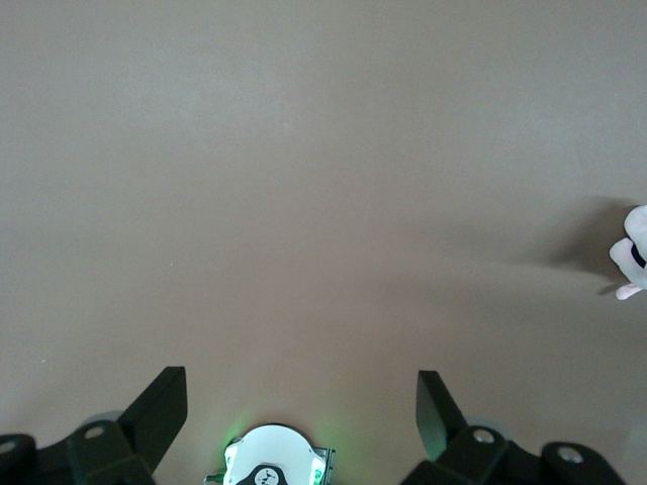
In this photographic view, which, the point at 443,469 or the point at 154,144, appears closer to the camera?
the point at 443,469

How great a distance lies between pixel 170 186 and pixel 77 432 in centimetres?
55.6

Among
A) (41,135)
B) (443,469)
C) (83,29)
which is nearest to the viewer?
(443,469)

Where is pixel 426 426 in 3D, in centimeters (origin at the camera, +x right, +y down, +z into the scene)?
(3.5, 6.3, 13.6)

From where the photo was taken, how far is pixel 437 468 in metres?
0.09

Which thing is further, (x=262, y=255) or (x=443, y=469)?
(x=262, y=255)

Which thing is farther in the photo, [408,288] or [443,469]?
[408,288]

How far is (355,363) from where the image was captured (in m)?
0.66

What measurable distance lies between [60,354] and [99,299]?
13.8cm

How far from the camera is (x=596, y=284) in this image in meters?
0.61

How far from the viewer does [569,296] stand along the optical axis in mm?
619

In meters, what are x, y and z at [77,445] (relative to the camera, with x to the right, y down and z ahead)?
(-0.065, 0.052, 0.102)

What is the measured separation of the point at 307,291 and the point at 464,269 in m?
0.25

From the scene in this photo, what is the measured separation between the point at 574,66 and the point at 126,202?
0.70m

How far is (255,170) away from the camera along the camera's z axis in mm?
600

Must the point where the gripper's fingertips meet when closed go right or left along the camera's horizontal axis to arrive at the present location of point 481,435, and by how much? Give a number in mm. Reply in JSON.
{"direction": "right", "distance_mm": 52}

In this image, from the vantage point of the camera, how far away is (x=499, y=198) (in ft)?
1.94

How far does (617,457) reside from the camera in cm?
67.5

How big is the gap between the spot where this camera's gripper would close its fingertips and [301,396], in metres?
0.56

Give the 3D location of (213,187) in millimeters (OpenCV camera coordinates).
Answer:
(-175, -92, 610)

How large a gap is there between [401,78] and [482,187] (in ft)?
0.66

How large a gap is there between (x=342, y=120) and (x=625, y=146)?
414 millimetres

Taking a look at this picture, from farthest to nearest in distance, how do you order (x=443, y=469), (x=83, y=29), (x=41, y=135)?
1. (x=41, y=135)
2. (x=83, y=29)
3. (x=443, y=469)

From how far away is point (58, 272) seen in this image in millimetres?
659

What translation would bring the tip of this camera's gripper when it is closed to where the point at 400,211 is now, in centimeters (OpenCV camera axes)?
(12.5, -11.6, 43.9)

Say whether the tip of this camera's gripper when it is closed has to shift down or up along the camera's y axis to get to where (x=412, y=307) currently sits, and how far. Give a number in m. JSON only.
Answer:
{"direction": "down", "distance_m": 0.037}

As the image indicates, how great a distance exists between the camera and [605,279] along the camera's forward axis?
61.0 centimetres
